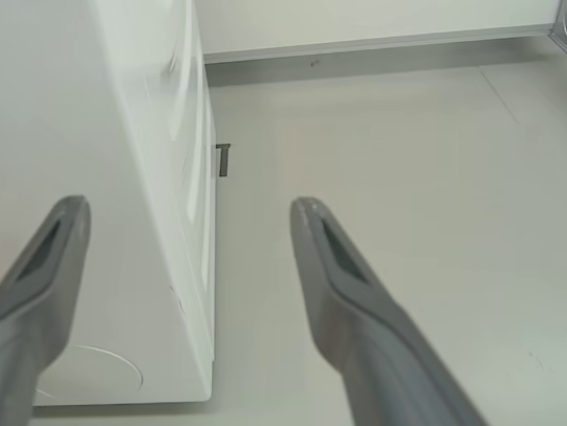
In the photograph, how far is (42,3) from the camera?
20.9cm

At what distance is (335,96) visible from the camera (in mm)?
864

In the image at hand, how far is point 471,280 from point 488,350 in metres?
0.085

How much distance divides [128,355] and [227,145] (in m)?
0.445

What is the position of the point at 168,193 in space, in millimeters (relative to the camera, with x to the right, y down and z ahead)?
(-79, -14, 343)

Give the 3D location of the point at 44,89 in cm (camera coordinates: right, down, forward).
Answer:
(-11.7, -6.2, 23.4)

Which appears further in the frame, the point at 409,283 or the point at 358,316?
the point at 409,283

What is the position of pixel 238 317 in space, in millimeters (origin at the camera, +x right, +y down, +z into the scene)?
(-49, 109, 545)

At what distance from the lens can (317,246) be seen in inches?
3.98

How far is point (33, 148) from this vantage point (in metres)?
0.255

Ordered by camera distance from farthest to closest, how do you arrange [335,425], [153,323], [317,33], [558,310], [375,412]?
[317,33]
[558,310]
[335,425]
[153,323]
[375,412]

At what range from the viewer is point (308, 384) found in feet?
1.612

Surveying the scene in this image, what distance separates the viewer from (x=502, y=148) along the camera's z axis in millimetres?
744

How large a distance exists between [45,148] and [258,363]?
32.5 cm

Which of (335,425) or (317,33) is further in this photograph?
(317,33)

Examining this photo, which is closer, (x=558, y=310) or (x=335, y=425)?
(x=335, y=425)

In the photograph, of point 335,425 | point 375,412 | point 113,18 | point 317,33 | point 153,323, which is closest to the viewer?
point 375,412

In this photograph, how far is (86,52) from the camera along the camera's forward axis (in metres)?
0.226

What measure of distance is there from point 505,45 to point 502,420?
0.680m

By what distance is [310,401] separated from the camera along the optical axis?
0.480m

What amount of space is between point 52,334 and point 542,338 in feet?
1.748

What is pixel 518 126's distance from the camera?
2.551 ft

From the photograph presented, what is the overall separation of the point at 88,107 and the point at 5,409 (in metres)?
0.209
